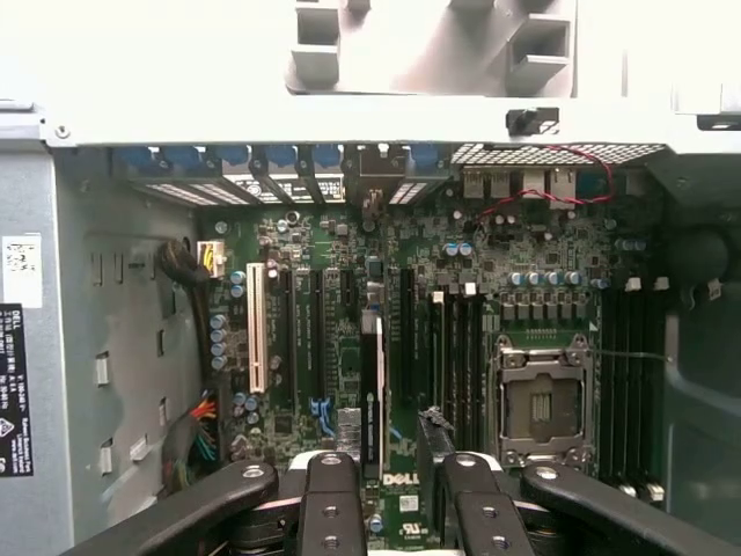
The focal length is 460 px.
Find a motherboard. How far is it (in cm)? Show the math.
Position in the image: (498, 330)
Edges: (215, 386), (600, 345)
Apparent size = √((600 − 215)² + (386 − 345)²) = 387 px
Real size ≈ 26.8 cm
Depth = focal length × real size / apparent size = 460 × 26.8 / 387 = 31.9 cm
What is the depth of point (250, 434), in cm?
31.6
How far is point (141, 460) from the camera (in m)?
0.23
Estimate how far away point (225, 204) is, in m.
0.30
